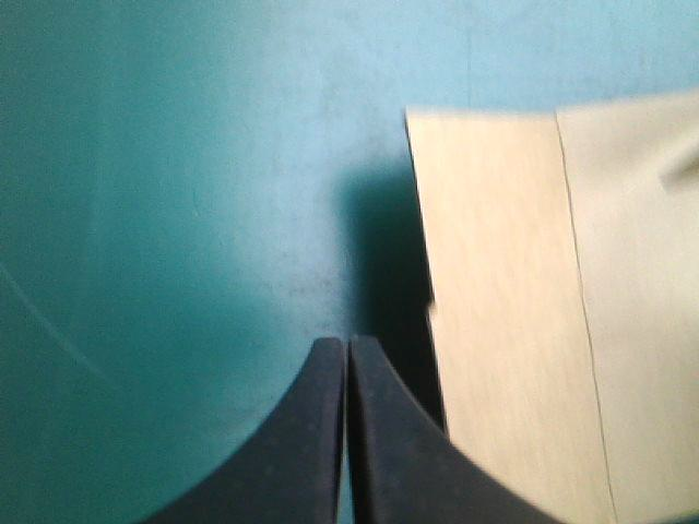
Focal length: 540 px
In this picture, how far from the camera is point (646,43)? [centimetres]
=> Depth: 27.5 cm.
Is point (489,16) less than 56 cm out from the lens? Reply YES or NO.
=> YES
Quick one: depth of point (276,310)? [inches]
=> Its depth is about 8.9 in.
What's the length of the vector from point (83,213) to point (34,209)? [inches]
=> Straight line: 0.7 in.
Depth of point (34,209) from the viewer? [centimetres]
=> Its depth is about 20.7 cm.
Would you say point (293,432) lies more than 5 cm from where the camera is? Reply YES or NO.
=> YES
